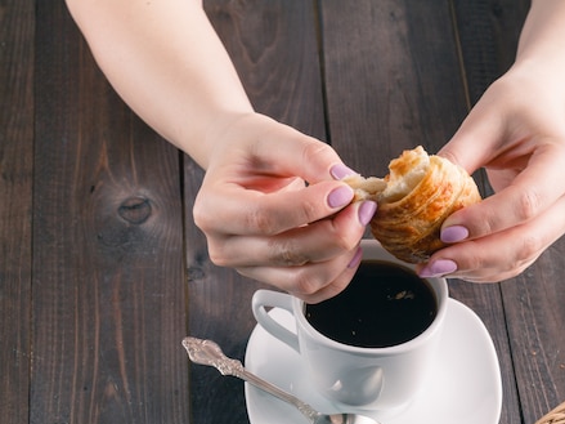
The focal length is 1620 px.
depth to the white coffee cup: 881mm
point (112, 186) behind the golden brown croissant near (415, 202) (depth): 245mm
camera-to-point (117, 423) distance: 952mm
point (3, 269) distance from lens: 1008mm
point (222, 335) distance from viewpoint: 984mm
